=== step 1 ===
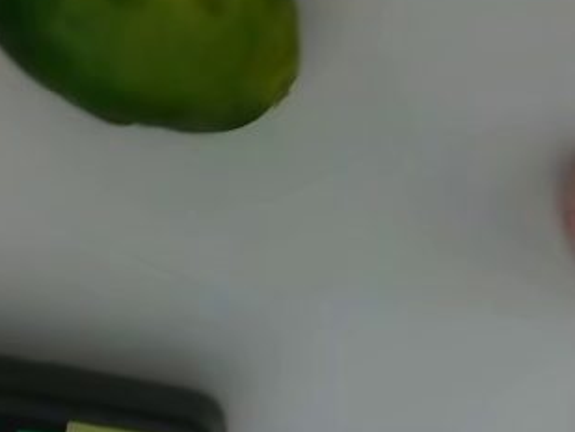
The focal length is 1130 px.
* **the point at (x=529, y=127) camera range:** 32 cm
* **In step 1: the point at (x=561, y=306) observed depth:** 33 cm
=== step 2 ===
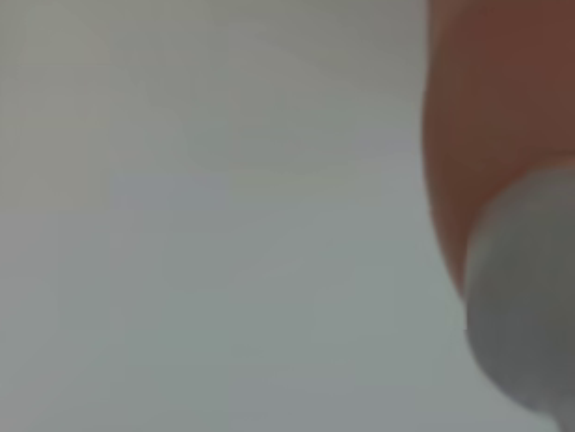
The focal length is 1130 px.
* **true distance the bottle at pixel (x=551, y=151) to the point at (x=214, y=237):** 12 cm
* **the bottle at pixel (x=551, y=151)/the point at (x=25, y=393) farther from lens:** The point at (x=25, y=393)
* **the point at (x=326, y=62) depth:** 23 cm
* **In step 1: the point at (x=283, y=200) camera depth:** 33 cm
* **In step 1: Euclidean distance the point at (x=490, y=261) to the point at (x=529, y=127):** 4 cm
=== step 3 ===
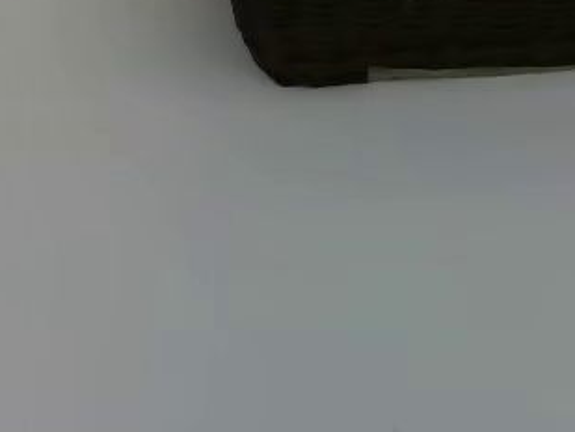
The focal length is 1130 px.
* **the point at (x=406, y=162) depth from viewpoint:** 52 cm
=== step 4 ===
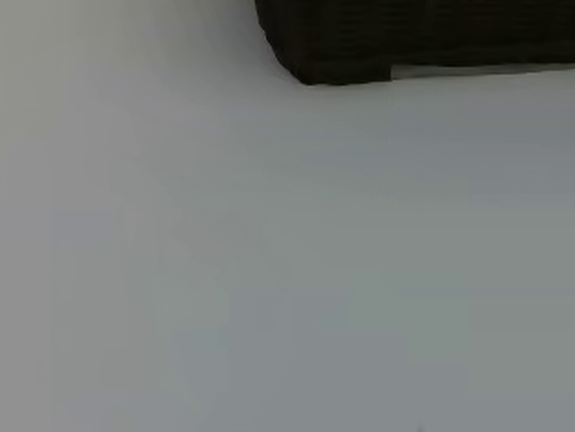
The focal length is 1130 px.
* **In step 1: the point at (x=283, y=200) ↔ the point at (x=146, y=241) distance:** 4 cm
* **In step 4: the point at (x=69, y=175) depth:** 52 cm
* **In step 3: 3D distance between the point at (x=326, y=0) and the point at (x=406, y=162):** 8 cm
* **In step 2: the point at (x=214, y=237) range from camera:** 25 cm
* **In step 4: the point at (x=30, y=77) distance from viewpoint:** 57 cm
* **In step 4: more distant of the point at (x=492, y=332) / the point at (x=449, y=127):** The point at (x=449, y=127)
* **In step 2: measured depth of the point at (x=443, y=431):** 26 cm
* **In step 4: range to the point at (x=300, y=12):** 52 cm
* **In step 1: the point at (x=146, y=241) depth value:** 33 cm
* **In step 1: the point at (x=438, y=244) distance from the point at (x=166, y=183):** 8 cm
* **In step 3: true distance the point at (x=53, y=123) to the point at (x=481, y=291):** 22 cm
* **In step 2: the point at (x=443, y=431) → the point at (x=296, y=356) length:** 4 cm
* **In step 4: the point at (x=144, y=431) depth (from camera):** 43 cm
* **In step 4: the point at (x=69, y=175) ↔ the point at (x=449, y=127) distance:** 18 cm
